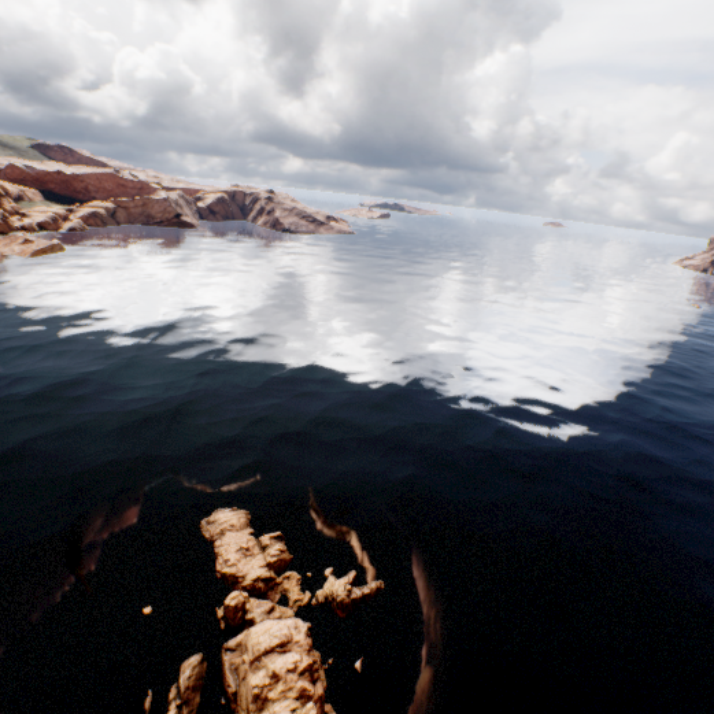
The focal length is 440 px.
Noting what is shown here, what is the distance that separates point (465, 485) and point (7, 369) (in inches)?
1484

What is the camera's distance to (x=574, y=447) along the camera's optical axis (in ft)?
113

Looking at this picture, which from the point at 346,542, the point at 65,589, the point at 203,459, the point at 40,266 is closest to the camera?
the point at 65,589

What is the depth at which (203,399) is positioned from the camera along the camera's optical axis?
114 ft

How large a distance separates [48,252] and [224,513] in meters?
75.2

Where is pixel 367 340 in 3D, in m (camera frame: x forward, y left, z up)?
(52.42, -1.25, 1.87)

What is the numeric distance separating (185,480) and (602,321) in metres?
71.3

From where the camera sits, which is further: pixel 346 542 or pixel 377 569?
pixel 346 542

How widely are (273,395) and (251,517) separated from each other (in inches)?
577

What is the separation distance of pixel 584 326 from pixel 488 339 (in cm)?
2135

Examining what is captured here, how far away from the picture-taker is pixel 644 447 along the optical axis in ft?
117

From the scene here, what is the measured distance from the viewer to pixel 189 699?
14435mm

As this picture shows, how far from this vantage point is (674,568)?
2363 centimetres

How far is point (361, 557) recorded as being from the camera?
21717 millimetres

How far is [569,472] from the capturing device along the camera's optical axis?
3115 centimetres

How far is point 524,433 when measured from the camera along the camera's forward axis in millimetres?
35590

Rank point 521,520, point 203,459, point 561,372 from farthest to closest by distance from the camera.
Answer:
point 561,372, point 203,459, point 521,520

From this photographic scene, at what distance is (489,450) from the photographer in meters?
32.6

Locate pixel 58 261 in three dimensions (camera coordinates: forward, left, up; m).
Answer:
(72.08, 49.45, 15.76)

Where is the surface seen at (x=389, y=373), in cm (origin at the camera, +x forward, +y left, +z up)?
(4397, -325, -172)

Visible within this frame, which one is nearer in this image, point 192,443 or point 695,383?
point 192,443

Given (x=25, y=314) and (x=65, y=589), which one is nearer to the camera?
(x=65, y=589)

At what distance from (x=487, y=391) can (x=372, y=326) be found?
1970 centimetres
